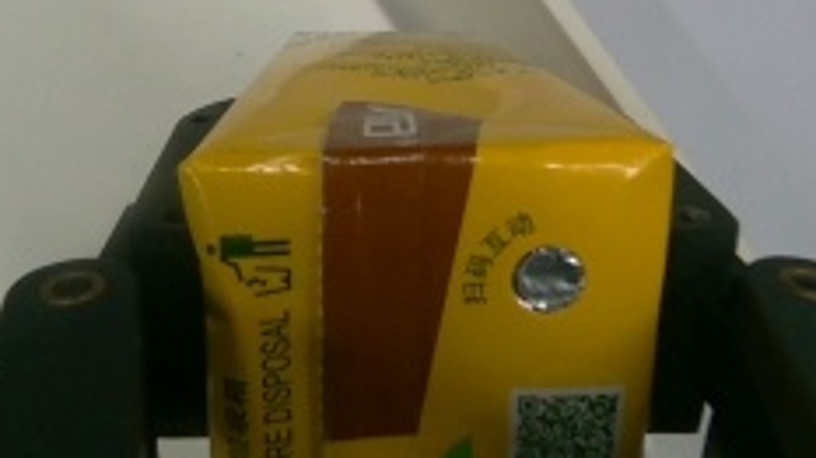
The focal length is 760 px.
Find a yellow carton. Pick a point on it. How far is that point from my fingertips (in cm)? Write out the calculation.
Where the fingertips would meet: pixel (416, 180), depth ≈ 11.2 cm
Yellow carton: pixel (425, 197), depth ≈ 6.7 cm
Forward = object depth - fingertip depth = 6.7 - 11.2 = -4.5 cm
Right of the fingertips ≈ -0.3 cm
Down from the fingertips ≈ -0.1 cm
Total distance = sqrt(forward^2 + right^2 + down^2) = sqrt((-4.5)^2 + (-0.3)^2 + (-0.1)^2) = 4.5 cm
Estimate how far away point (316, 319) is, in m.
0.070
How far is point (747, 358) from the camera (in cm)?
7.0
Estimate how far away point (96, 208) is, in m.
0.244
